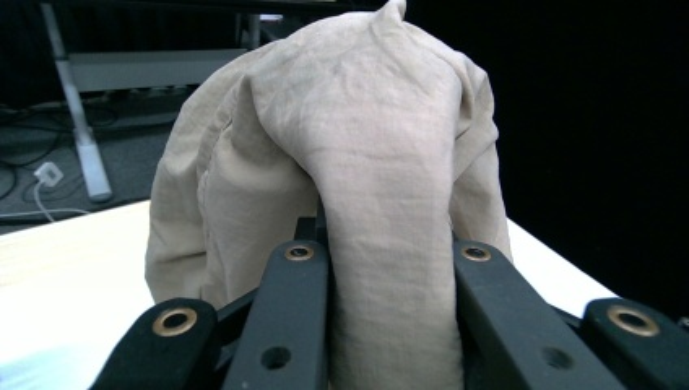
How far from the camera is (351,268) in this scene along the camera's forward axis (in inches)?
2.77

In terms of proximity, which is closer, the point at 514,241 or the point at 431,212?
the point at 431,212

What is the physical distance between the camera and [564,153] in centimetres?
93.1

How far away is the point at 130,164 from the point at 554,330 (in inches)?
66.35

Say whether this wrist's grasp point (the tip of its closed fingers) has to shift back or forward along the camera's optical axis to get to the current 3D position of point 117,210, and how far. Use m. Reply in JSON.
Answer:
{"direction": "forward", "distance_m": 0.300}

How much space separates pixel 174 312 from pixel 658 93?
987 millimetres

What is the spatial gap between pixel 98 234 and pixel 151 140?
1418 mm

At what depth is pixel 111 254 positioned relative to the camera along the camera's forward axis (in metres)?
0.365

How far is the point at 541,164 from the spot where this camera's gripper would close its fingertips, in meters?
1.046

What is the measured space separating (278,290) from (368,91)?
46 mm

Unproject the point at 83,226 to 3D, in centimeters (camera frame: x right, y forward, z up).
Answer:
(-28.9, 38.7, -3.5)

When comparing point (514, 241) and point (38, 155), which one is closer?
point (514, 241)

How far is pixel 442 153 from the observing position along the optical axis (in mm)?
73

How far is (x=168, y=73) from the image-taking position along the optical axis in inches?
58.18

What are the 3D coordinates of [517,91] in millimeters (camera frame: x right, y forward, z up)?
(502, 1019, 301)

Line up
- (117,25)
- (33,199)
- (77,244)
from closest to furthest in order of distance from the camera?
(77,244) → (33,199) → (117,25)

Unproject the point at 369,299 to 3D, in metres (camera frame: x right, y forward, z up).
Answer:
(0.005, 0.068, -0.020)

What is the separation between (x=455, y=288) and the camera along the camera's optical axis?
69mm

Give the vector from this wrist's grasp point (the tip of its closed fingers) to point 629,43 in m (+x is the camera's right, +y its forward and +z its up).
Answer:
(0.611, 0.649, 0.339)

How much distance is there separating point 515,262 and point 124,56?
1.519 metres

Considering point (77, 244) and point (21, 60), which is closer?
point (77, 244)

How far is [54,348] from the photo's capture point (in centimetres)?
28.6

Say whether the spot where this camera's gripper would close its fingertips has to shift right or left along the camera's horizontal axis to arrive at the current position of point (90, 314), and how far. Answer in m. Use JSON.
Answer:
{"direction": "left", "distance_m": 0.237}

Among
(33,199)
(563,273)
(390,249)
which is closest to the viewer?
(390,249)

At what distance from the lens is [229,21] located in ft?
6.071

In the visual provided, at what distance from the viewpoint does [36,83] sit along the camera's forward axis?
1404mm
